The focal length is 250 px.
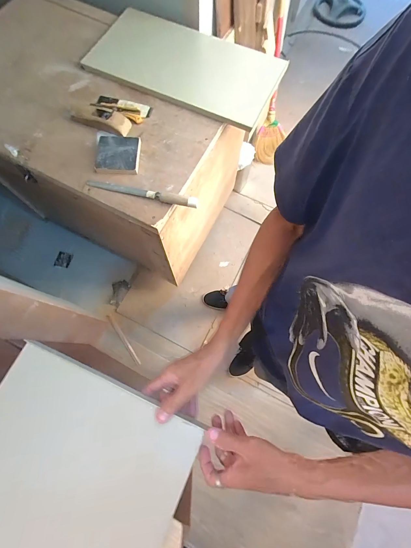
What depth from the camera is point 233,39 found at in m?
1.002

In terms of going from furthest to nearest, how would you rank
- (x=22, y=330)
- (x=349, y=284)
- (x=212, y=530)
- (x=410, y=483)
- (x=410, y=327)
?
(x=212, y=530) → (x=22, y=330) → (x=410, y=483) → (x=349, y=284) → (x=410, y=327)

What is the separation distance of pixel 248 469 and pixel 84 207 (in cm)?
79.2

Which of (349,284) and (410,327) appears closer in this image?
(410,327)

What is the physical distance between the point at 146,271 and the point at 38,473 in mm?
1075

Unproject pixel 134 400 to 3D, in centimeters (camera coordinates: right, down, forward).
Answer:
(-10.6, 19.0, 38.2)

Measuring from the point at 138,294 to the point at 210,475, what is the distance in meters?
1.135

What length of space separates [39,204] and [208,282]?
0.870 m

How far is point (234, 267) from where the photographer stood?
1.502 metres

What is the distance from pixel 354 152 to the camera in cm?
21.4

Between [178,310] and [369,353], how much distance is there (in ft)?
4.160

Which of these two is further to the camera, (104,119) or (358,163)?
(104,119)

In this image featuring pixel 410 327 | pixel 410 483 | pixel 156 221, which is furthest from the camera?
pixel 156 221

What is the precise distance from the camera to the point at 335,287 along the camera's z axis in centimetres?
25.0

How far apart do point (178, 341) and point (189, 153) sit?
1.009 meters

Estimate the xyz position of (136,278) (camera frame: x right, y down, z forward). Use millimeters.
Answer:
(-381, 24, 1401)

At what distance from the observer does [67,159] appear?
2.353 feet

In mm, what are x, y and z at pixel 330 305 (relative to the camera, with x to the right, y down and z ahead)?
(134, 34, 275)

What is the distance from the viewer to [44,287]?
142.6 cm

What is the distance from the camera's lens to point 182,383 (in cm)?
37.5

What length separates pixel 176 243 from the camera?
0.933 metres

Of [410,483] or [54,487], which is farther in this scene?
[54,487]

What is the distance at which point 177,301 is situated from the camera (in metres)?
1.450
